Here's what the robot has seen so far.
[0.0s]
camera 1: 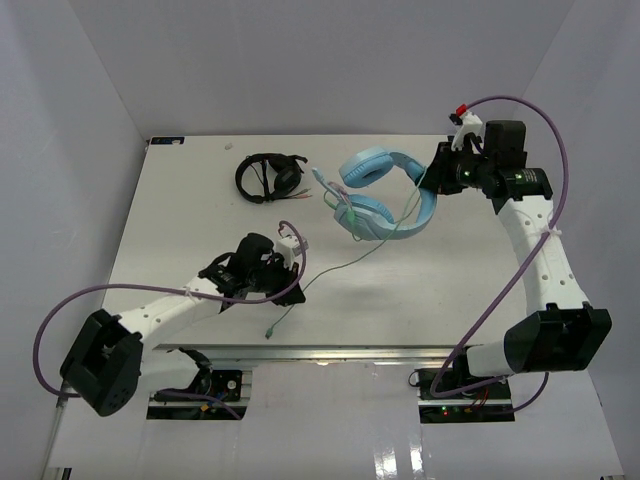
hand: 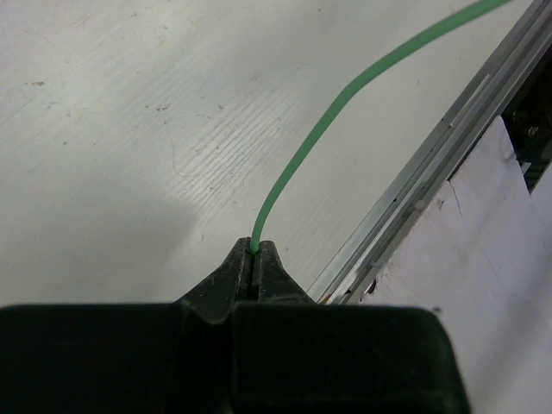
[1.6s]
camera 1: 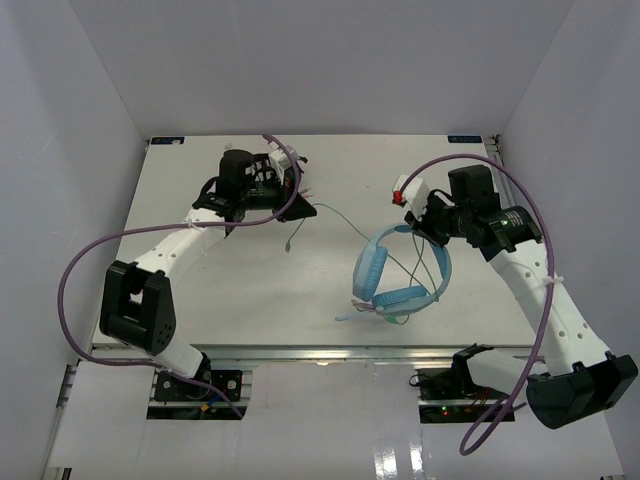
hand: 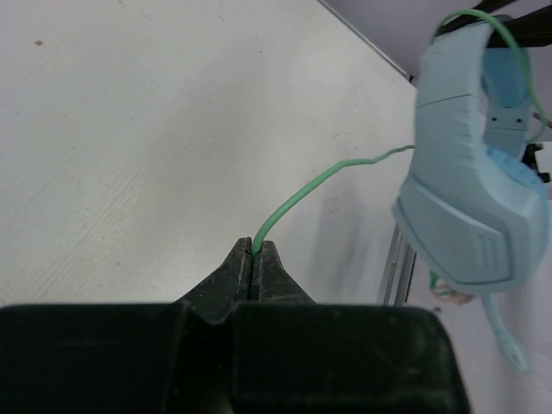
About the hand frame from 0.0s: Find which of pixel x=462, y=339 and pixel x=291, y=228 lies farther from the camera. Pixel x=462, y=339.
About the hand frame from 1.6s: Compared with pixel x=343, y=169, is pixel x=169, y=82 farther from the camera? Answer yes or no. No.
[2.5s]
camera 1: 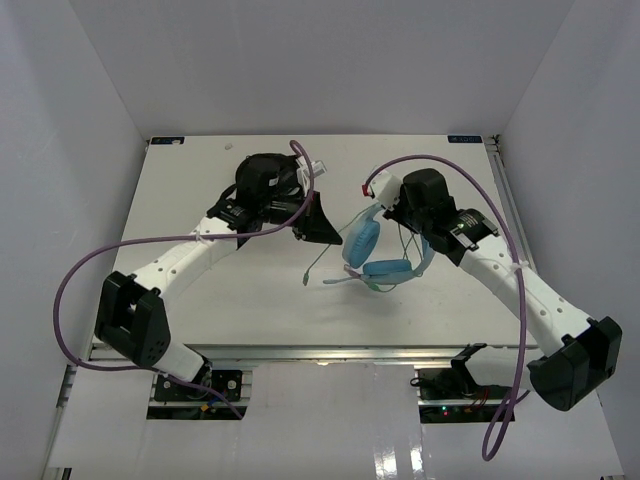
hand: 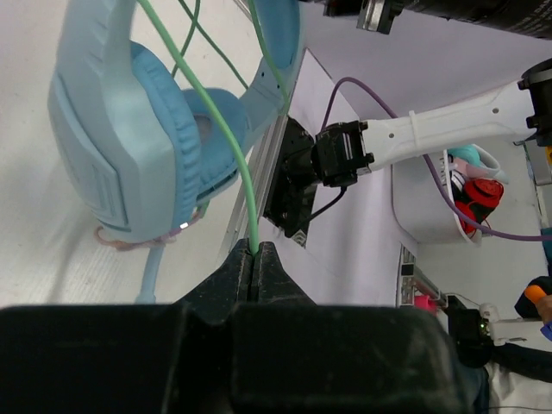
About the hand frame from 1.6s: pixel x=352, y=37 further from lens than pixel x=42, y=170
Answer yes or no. Yes.
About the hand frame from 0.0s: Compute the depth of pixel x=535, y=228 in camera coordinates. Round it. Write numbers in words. Thirty-nine centimetres.
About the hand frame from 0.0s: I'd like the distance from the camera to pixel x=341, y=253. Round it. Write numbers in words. Twenty-six centimetres.
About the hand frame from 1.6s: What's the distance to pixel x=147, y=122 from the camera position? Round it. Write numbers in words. Thirty-seven centimetres.
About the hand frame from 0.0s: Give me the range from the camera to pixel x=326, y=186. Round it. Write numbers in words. Twenty-four centimetres.
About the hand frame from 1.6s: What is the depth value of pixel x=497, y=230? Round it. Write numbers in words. Twenty-one centimetres.
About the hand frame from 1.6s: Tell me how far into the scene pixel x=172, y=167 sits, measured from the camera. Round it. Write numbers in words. Thirty-seven centimetres.
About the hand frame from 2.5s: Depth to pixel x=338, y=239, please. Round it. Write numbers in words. Sixty-seven centimetres.
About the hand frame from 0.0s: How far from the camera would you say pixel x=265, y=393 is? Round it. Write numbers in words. Three centimetres.
